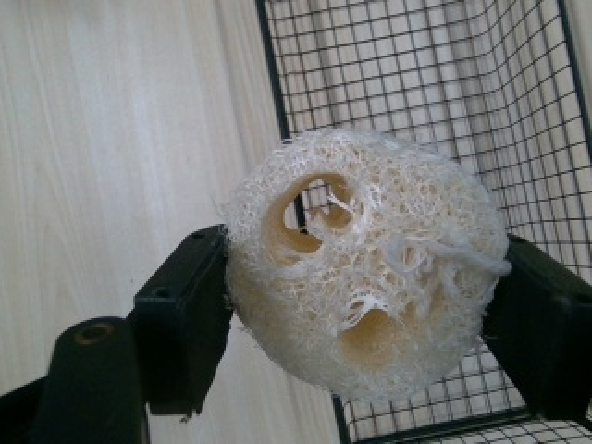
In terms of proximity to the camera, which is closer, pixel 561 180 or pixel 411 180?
pixel 411 180

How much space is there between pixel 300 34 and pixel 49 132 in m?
0.185

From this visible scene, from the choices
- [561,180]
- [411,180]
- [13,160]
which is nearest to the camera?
[411,180]

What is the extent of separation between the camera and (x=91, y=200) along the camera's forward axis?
10.95 inches

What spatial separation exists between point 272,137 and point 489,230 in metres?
0.214

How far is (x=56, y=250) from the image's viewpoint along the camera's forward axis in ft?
0.914

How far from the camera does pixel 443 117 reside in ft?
0.876

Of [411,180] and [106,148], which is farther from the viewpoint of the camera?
[106,148]

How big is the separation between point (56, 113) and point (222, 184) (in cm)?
12.5

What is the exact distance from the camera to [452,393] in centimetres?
26.3

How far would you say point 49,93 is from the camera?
282 millimetres

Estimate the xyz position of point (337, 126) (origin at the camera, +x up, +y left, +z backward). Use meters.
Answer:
(0.064, -0.028, -0.270)

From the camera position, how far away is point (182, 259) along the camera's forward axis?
80mm

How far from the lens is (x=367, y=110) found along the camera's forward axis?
0.885 feet

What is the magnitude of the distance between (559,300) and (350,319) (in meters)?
0.036

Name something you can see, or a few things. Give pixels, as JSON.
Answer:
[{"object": "wire basket", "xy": [437, 111]}]

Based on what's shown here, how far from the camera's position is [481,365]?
0.861 ft

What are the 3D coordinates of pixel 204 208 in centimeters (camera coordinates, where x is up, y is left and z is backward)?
(0.9, 6.1, -27.4)
